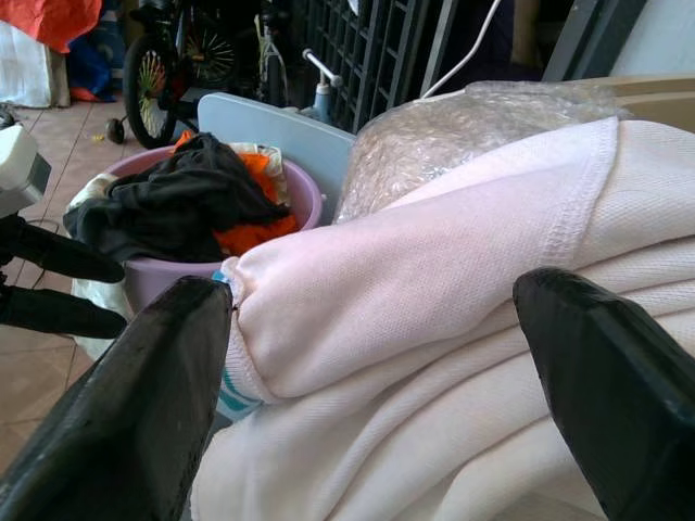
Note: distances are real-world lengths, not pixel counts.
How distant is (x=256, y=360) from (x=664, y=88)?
348 mm

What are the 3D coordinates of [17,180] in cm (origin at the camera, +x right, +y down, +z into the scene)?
(-16.7, -3.7, 22.3)

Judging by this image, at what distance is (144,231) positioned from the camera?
54.1 centimetres

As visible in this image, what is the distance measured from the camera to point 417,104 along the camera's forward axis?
325mm

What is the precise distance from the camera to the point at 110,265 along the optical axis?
0.353 metres

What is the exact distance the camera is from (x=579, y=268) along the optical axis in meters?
0.126

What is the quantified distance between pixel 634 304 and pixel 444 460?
0.287 feet

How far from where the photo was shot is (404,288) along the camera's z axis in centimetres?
13.9

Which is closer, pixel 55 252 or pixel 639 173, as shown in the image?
pixel 639 173

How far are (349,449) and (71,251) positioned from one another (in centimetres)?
26.0

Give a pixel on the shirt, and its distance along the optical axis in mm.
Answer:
(434,305), 134 mm

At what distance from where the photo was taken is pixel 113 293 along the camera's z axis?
1.628 ft

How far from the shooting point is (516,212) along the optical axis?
0.130 meters

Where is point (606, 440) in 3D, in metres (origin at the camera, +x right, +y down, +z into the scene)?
(0.042, 0.030, 0.072)

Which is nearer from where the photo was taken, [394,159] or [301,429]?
[301,429]

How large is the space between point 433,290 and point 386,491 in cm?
7.9

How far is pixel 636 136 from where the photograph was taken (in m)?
0.148

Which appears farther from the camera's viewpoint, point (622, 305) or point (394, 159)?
point (394, 159)
